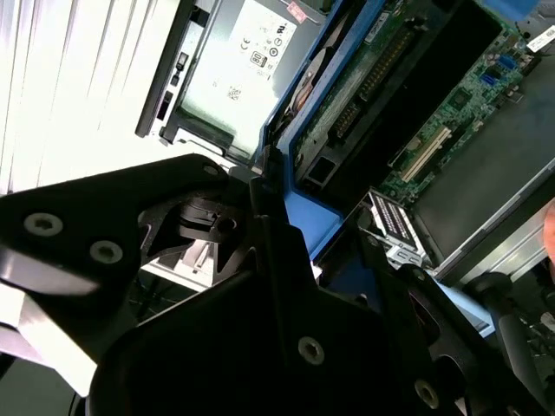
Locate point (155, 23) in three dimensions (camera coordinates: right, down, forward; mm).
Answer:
(-144, -218, 406)

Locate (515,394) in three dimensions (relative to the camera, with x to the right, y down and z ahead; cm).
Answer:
(6.3, 4.9, 8.9)

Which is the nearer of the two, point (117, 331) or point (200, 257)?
point (117, 331)

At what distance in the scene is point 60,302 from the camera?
6.6 centimetres

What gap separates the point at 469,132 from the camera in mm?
441

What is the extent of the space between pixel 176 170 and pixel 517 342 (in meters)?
0.640

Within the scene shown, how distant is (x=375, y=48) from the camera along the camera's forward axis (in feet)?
0.391

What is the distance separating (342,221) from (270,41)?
0.191 meters

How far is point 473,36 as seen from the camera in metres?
0.101

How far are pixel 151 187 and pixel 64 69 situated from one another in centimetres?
45.7

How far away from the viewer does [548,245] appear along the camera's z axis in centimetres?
52.5

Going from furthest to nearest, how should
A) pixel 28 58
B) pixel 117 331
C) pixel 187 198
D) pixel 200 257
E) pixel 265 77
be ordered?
pixel 200 257
pixel 28 58
pixel 265 77
pixel 187 198
pixel 117 331

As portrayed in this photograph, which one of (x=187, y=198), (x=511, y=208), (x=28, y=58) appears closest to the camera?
(x=187, y=198)

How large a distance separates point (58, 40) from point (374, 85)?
45.9cm

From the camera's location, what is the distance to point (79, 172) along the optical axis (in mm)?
517

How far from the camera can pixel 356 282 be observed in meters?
0.110

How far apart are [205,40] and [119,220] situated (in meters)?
0.233

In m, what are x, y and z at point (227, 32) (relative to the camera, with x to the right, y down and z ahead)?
(-0.038, -0.134, 0.263)

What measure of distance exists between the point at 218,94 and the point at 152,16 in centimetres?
19.9

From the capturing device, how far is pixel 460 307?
22.97 inches

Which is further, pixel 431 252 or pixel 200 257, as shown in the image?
pixel 200 257

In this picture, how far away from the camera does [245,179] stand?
0.407 feet

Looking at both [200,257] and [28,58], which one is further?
[200,257]
